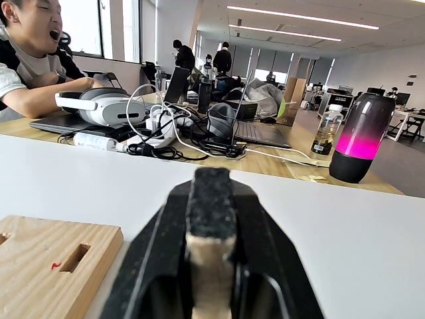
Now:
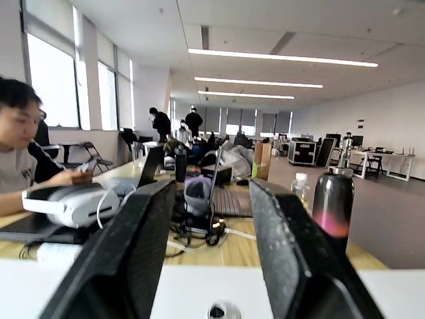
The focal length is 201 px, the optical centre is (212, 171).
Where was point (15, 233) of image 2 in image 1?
[51, 126]
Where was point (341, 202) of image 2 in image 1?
[375, 124]
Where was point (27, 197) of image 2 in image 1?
[60, 95]
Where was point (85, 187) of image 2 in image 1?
[114, 91]
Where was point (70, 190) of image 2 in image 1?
[100, 92]
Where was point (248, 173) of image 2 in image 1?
[273, 113]
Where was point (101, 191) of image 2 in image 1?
[129, 97]
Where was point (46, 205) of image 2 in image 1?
[78, 102]
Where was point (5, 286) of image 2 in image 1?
[46, 157]
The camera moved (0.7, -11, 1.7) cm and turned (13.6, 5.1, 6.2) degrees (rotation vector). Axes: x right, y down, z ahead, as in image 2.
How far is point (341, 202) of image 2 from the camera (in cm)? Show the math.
In image 1: (375, 124)
Lens distortion: small
Without the rotation = (375, 124) rotated by (-13.6, -5.1, -6.2) degrees = (340, 159)
Shift in y = 159 − 202 = -43 px
Pixels from centre = 159 − 171 = -12 px
Depth = (focal length × move down − pixels from centre × move ahead) ÷ shift = (201 × (-11) − (-12) × 1.7) ÷ (-43) = (-2211 − (-20.4)) ÷ (-43) = -2190.6 ÷ (-43) = 50.9 cm
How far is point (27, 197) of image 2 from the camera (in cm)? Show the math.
In image 1: (60, 95)
Lens distortion: small
Without the rotation = (60, 95) rotated by (-13.6, -5.1, -6.2) degrees = (34, 160)
Shift in y = 160 − 197 = -37 px
Pixels from centre = 160 − 171 = -11 px
Depth = (focal length × move down − pixels from centre × move ahead) ÷ shift = (201 × (-11) − (-11) × 1.7) ÷ (-37) = (-2211 − (-18.7)) ÷ (-37) = -2192.3 ÷ (-37) = 59.3 cm
